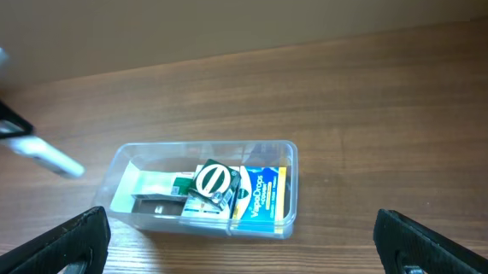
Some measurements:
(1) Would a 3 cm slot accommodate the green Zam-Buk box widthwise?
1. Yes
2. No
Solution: 2
